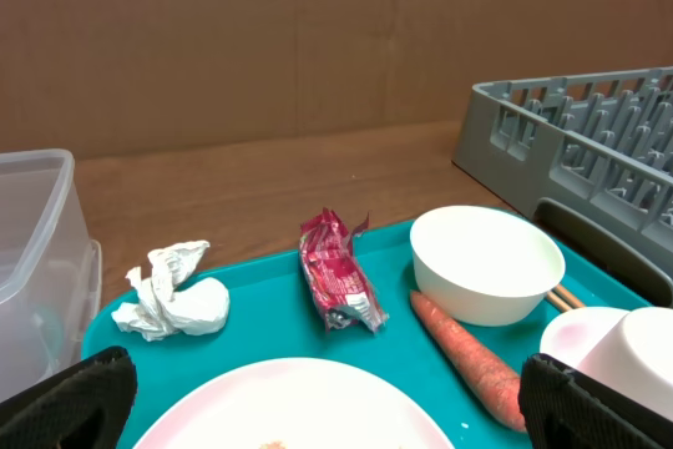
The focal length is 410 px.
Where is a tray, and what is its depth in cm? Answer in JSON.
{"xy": [273, 329], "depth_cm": 31.1}
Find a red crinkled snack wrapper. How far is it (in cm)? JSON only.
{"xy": [345, 301], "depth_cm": 32.2}
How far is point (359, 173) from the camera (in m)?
0.53
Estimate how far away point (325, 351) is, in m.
0.30
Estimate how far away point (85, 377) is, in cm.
7.7
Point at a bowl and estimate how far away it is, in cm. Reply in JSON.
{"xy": [490, 263], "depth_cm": 35.6}
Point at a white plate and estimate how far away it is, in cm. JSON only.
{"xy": [304, 403], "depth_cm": 25.0}
